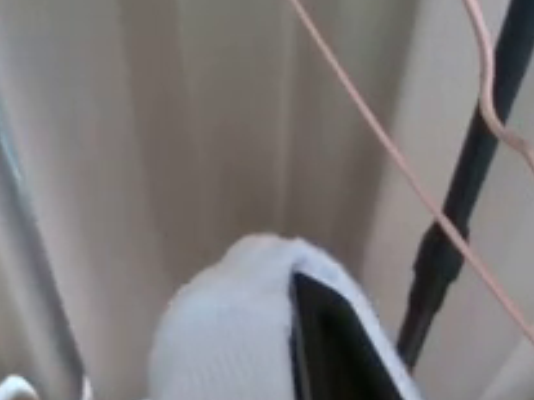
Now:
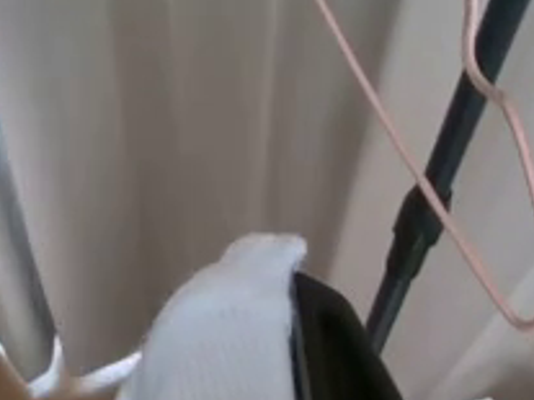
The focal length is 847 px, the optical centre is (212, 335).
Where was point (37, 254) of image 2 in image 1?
[65, 298]
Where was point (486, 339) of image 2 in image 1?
[514, 364]
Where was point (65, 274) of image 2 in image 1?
[93, 317]
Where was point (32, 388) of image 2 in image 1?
out of view
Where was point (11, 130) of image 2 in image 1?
[36, 181]
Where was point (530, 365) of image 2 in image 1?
out of view
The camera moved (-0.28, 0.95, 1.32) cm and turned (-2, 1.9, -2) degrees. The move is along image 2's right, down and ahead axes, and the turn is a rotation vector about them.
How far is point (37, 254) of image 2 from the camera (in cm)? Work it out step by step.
Same point in image 1: (65, 298)
Lens distortion: small
Corrected for the turn = (65, 298) rotated by (2, -1.9, 2) degrees = (37, 262)
Shift in y = 262 - 254 = 8 px, too small to triangulate
Depth by eye ≈ 103.3 cm
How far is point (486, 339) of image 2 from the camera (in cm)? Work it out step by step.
Same point in image 1: (514, 364)
Lens distortion: small
Corrected for the turn = (514, 364) rotated by (2, -1.9, 2) degrees = (482, 344)
Shift in y = 344 - 339 = 5 px, too small to triangulate
Depth by eye ≈ 112.6 cm
